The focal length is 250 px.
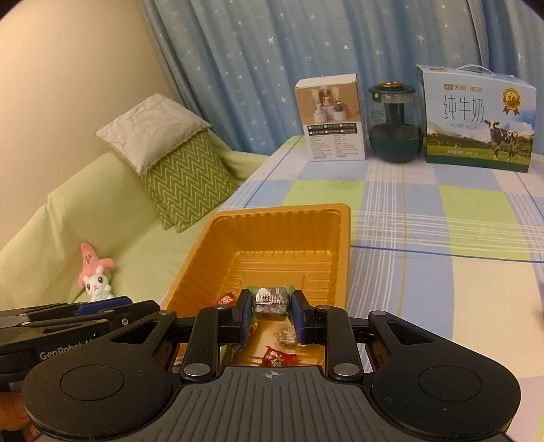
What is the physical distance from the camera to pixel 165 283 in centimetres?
89.7

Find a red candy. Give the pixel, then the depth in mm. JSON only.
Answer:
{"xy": [279, 356], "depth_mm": 253}

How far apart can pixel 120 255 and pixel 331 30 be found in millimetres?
1325

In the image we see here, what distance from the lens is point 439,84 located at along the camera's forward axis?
33.8 cm

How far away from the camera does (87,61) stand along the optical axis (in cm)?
84.7

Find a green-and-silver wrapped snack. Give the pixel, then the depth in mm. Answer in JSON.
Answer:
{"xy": [270, 300], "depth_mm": 127}

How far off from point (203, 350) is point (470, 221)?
418mm

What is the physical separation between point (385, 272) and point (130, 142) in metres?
1.113

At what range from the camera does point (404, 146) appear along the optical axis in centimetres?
44.9

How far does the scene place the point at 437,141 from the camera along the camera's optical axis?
0.415 m

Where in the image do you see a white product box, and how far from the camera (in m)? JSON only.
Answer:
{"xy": [329, 119], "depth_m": 0.492}

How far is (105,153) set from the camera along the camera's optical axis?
1.022 m

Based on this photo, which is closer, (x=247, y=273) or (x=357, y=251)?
(x=357, y=251)

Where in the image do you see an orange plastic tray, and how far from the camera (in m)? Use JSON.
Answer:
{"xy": [272, 224], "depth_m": 0.368}

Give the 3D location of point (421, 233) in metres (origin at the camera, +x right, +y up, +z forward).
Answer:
(0.223, 0.003, 0.332)

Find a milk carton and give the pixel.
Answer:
(476,115)

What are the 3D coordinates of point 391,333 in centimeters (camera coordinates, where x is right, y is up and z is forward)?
(3.9, -3.1, 7.1)

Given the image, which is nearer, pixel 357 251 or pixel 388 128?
pixel 357 251

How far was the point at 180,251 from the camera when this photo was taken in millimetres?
1016

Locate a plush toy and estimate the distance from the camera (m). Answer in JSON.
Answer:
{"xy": [92, 270], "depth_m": 0.951}

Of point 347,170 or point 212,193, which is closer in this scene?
point 347,170

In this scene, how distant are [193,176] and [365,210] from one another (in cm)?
89.8

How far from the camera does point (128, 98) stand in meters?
1.115
